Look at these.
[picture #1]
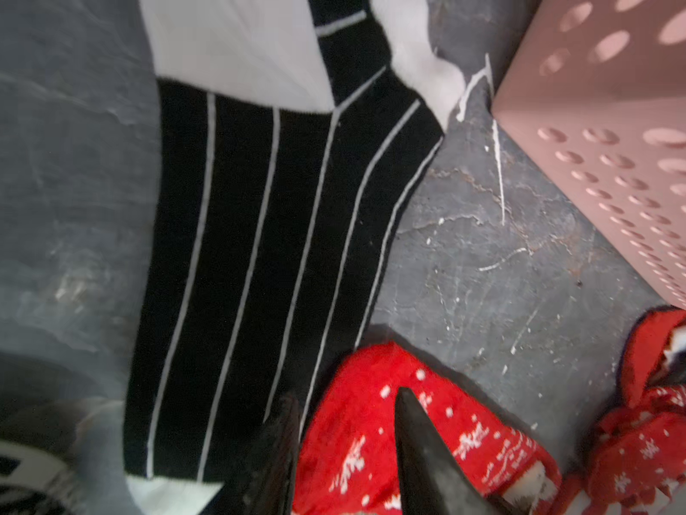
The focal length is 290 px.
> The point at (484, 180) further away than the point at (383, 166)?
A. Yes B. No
A. Yes
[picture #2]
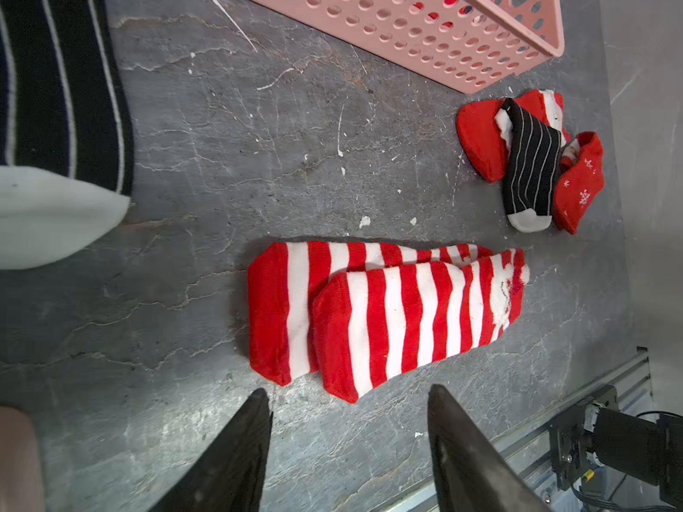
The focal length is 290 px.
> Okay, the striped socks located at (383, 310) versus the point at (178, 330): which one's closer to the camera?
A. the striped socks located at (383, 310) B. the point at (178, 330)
B. the point at (178, 330)
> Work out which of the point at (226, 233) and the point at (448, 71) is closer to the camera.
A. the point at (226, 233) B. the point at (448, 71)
A. the point at (226, 233)
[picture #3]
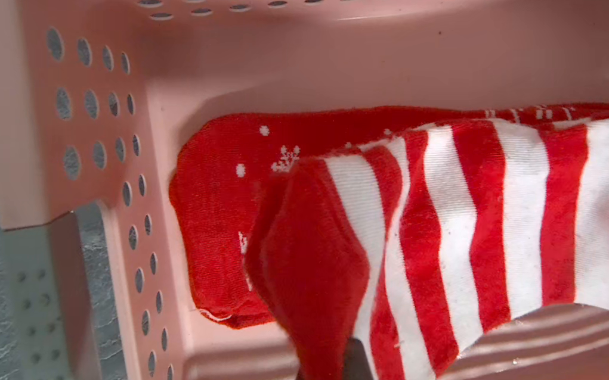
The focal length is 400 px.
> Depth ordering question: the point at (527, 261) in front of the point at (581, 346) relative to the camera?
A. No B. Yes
B. Yes
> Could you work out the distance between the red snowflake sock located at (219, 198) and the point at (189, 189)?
1.3 cm
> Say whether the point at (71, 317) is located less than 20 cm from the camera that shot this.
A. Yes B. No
A. Yes
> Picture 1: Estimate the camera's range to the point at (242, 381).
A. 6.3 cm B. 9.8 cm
B. 9.8 cm
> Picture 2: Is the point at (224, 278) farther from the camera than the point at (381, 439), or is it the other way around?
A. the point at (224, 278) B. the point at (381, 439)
B. the point at (381, 439)
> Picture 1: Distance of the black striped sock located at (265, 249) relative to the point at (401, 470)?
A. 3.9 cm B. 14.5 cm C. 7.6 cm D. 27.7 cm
C. 7.6 cm
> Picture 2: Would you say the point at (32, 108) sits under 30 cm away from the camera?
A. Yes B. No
A. Yes
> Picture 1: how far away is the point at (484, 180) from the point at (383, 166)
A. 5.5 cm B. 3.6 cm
A. 5.5 cm
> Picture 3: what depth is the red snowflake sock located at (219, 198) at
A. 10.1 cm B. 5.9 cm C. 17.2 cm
C. 17.2 cm
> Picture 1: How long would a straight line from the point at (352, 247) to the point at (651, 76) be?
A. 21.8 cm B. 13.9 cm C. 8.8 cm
C. 8.8 cm
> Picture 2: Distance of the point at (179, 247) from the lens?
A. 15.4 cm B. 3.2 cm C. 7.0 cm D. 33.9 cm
A. 15.4 cm
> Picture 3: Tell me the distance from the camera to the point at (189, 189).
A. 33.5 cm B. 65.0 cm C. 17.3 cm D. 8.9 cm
C. 17.3 cm
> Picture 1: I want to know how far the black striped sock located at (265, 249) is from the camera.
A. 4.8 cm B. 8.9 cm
B. 8.9 cm
